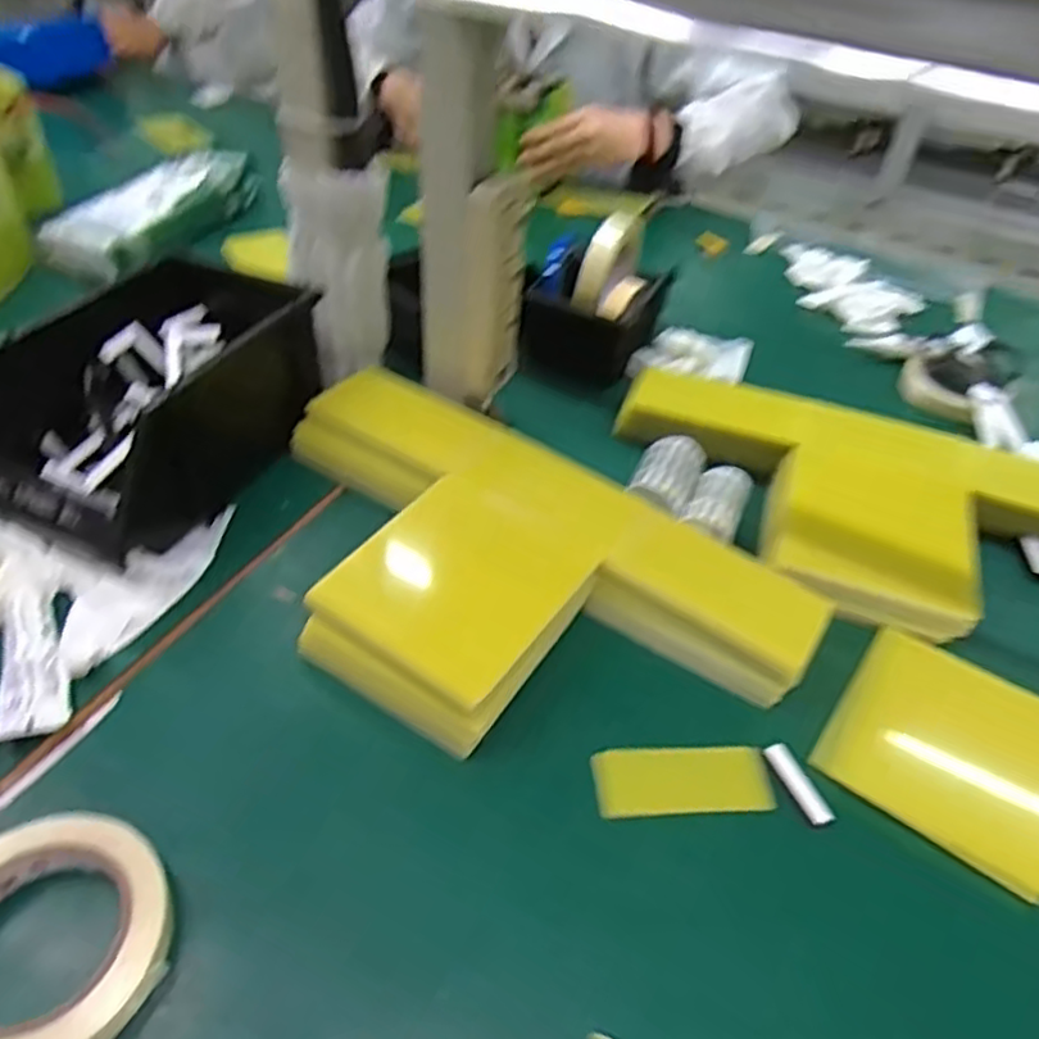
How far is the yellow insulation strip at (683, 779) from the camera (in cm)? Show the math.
Edges: (595, 786), (769, 776)
Physical size: about 10.7 cm
Size in pixels = sqrt((769 - 595)^2 + (786 - 776)^2) = 174 px
Focal length: about 780 px
Distance from the camera = focal length * physical size / size in pixels = 780 * 10.7 / 174 = 48.0 cm
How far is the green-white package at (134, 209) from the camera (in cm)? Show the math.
Edges: (48, 266), (252, 164)
Physical size: about 27.9 cm
Size in pixels = sqrt((252 - 48)^2 + (266 - 164)^2) = 228 px
Distance from the camera = focal length * physical size / size in pixels = 780 * 27.9 / 228 = 95.4 cm
